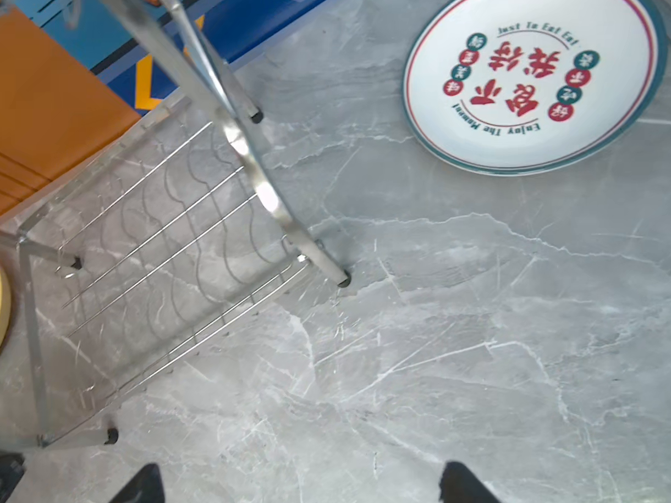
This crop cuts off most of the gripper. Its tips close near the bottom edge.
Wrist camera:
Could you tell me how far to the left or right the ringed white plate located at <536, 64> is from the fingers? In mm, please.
right 217
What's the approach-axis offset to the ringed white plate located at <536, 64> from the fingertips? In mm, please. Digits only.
314
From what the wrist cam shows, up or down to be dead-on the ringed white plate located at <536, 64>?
up
